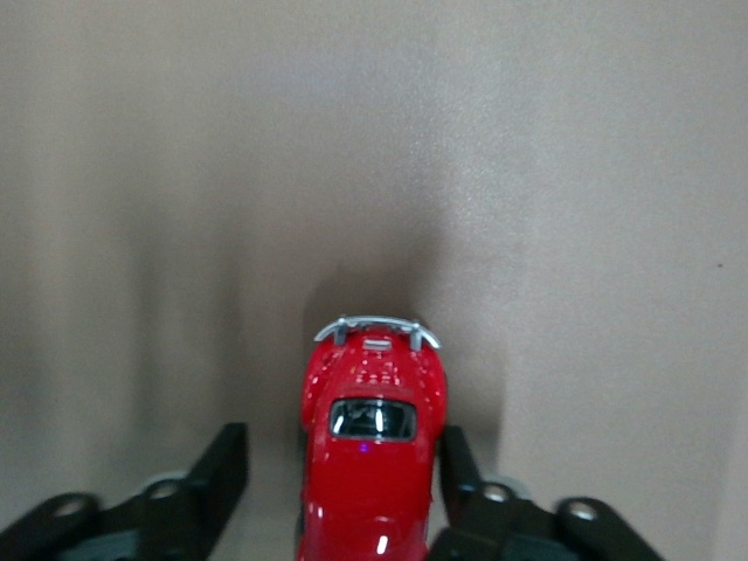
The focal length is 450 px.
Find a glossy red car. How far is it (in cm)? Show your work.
Location: (375, 382)
Endpoints: (308, 437), (436, 440)
Size in pixels = √((436 − 308)² + (440 − 437)²) = 128 px
Real size ≈ 3.6 cm
Depth = focal length × real size / size in pixels = 450 × 3.6 / 128 = 12.7 cm
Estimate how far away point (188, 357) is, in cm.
15.6
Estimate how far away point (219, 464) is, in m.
0.128
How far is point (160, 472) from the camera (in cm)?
16.2
